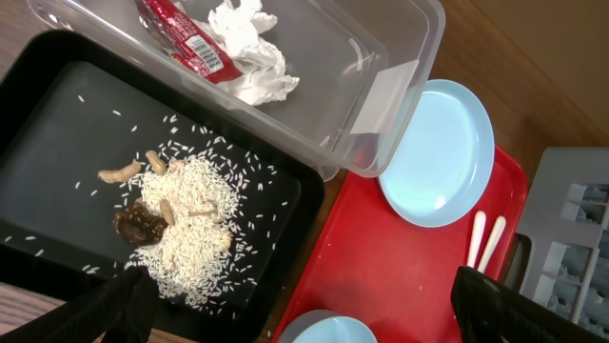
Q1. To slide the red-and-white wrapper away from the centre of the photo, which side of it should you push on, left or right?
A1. right

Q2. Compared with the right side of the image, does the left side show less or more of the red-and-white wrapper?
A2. more

